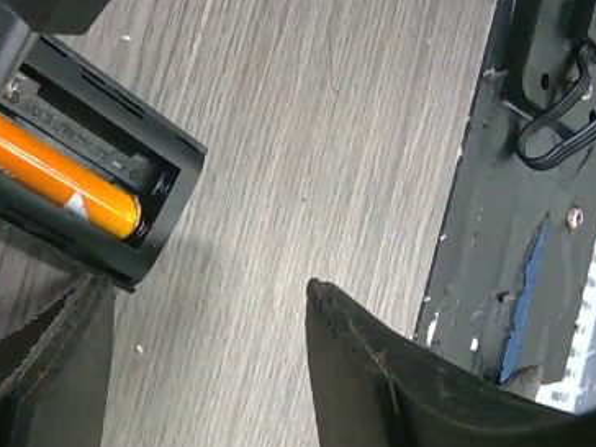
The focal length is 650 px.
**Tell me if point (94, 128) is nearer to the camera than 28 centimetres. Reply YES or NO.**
YES

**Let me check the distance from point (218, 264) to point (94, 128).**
~0.052 metres

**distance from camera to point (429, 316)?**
The depth is 0.237 metres.

